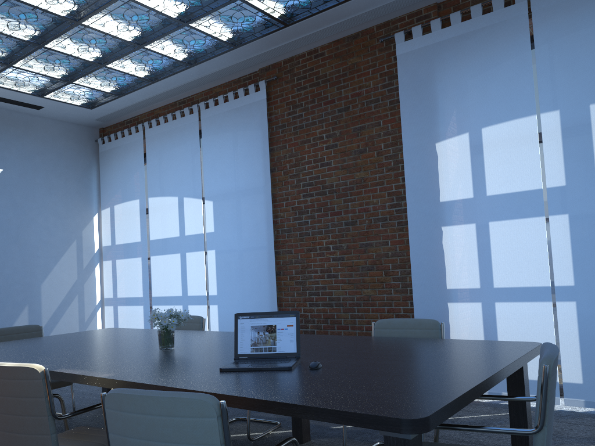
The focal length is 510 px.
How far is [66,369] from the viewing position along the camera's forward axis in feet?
10.0

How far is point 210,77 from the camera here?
22.7 ft

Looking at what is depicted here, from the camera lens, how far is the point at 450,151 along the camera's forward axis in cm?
510

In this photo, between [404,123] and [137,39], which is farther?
[137,39]

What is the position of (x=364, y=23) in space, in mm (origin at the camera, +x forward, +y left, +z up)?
(5656, -737, 2418)

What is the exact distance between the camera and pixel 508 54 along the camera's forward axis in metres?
4.78

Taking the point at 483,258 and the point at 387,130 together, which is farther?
the point at 387,130

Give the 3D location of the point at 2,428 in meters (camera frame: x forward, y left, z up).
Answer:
(2.72, 1.56, -0.98)

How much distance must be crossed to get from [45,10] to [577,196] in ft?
17.2

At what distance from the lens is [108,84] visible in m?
7.02

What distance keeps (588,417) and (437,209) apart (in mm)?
2234

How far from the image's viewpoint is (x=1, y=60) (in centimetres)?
611

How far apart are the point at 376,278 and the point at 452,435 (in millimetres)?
2066

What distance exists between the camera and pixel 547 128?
457 cm

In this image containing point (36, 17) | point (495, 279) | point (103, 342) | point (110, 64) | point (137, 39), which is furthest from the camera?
point (110, 64)

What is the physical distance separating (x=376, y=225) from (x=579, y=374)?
2397 millimetres

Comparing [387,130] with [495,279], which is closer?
[495,279]

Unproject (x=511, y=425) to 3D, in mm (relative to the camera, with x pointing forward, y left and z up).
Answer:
(3026, -1258, -1069)

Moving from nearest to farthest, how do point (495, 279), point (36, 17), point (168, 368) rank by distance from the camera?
point (168, 368) → point (495, 279) → point (36, 17)

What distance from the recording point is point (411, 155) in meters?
5.35

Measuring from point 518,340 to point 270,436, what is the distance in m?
2.39

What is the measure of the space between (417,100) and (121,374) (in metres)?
4.00

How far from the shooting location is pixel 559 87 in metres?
4.51
